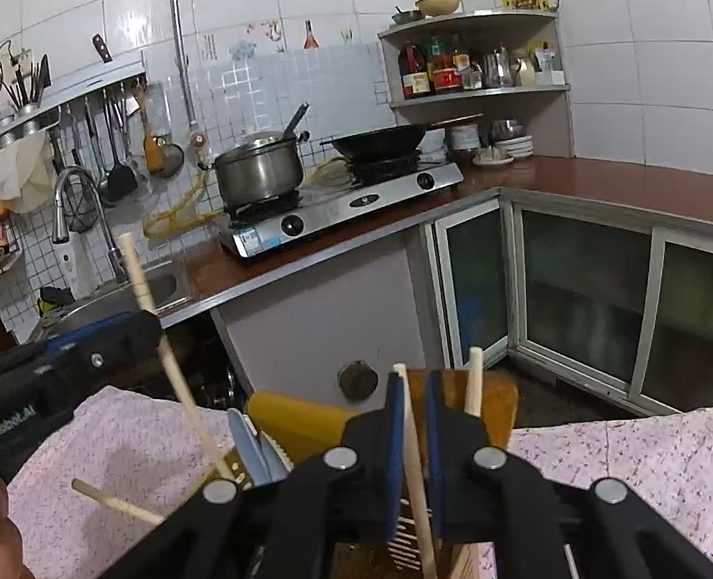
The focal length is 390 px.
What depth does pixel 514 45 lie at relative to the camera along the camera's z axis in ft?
4.365

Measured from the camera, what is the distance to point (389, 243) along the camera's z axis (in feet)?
3.594

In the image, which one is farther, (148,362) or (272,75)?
(272,75)

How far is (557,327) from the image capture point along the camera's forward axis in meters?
1.214

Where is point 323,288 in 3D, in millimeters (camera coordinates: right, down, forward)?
(-87, -3, 1030)

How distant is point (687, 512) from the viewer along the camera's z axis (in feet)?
0.599

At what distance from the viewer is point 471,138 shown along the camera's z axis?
1.557m

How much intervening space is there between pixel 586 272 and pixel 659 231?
315 millimetres

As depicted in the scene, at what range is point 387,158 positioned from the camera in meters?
1.162

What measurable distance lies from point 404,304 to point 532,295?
46.5cm

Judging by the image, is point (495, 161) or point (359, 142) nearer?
point (359, 142)

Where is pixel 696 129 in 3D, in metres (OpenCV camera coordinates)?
(1.145, -0.557, 0.883)

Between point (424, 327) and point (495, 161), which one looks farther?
point (495, 161)

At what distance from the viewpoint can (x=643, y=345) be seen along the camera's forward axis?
0.866m

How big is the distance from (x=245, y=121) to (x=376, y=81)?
0.579m

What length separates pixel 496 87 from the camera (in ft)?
4.258

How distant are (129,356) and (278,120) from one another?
135.1 centimetres

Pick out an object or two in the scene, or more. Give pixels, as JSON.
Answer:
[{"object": "chopstick", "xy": [417, 497]}]
